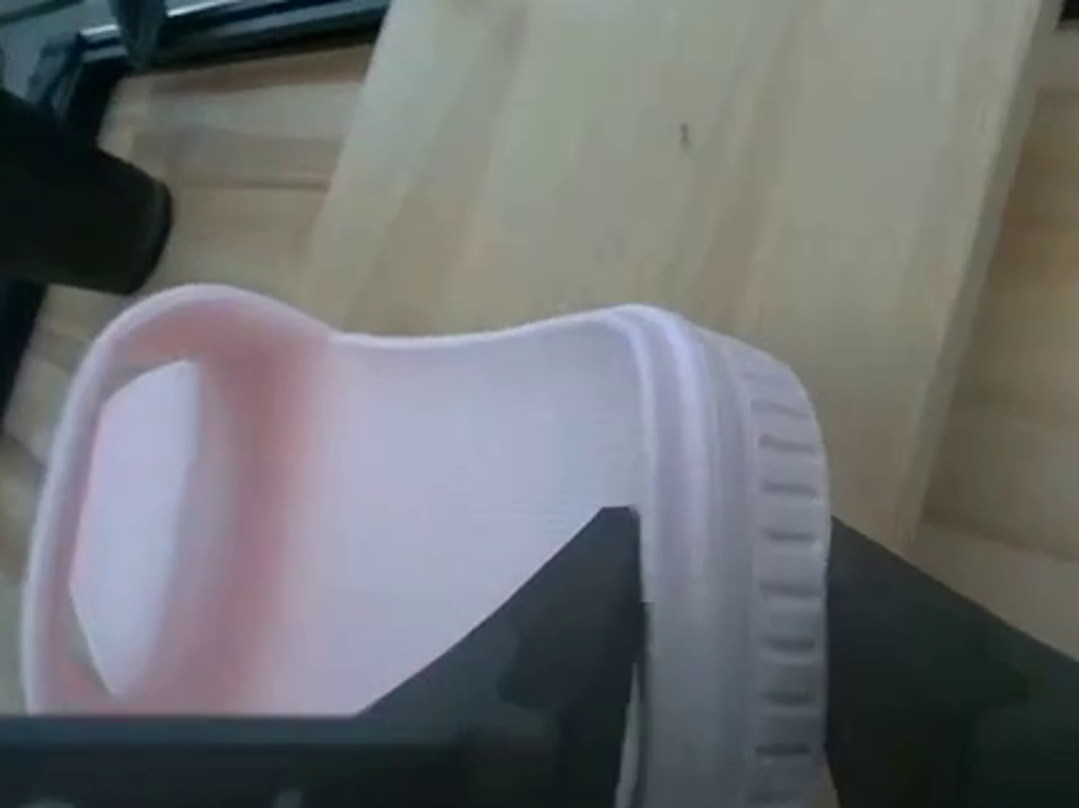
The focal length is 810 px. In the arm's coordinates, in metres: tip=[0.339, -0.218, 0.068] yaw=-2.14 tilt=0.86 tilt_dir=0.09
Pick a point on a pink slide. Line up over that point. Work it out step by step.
Pink slide: at (317, 488)
Where the gripper would land: (720, 533)
Gap right in the image ≈ -0.108 m
Gap up in the image ≈ 0.018 m
Image right, in the arm's axes = (cos(yaw), sin(yaw)) = (cos(-2.14), sin(-2.14)) = (-0.539, -0.842)
Image up, in the arm's axes = (-sin(yaw), cos(yaw)) = (0.842, -0.539)
Move = gap right · image right + gap up · image up = -0.108 · (-0.539, -0.842) + 0.018 · (0.842, -0.539) = (0.073, 0.081) m
New position = tip + move = (0.339, -0.218) + (0.073, 0.081) = (0.412, -0.137) m
Length of the move = √(0.073² + 0.081²) = 0.109 m
Lined up to begin with (within 0.02 m)? 0.109 ≥ 0.02, so no
